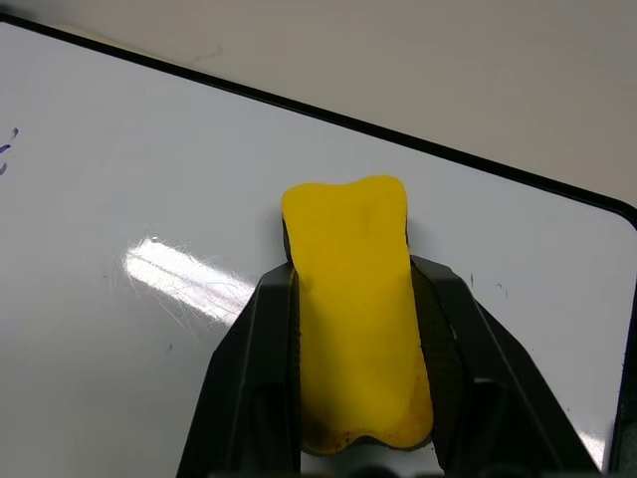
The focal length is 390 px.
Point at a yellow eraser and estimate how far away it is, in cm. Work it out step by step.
Pixel: (353, 299)
Endpoints: (346, 183), (368, 436)
Span in the image = sqrt((368 - 346)^2 + (436 - 183)^2) = 254 px
Real span: about 6.1 cm
Depth = focal length * real span / span in the image = 390 * 6.1 / 254 = 9.4 cm
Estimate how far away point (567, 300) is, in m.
0.115
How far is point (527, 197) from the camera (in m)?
0.128
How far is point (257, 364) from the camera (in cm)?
6.4
